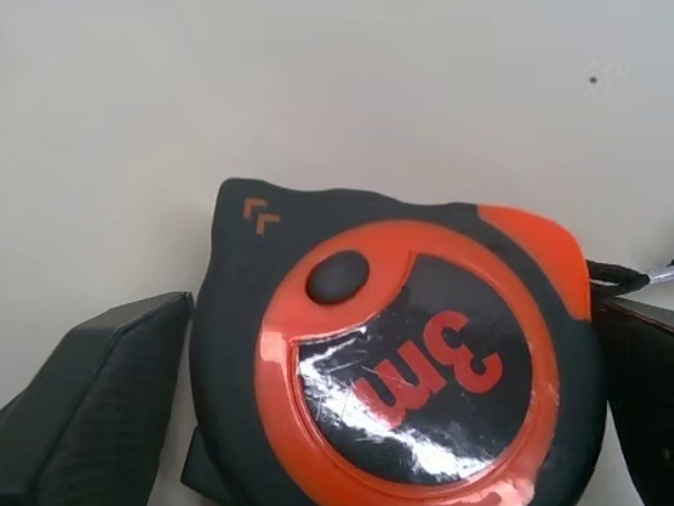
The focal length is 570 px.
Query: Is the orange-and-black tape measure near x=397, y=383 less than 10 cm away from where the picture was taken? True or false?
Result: True.
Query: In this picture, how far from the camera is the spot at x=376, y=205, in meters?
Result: 0.090
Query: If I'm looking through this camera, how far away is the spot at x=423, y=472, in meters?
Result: 0.072
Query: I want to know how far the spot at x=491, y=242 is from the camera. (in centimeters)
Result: 8.8
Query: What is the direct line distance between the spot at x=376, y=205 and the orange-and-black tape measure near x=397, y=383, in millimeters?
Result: 29
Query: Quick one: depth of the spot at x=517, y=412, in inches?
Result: 3.0
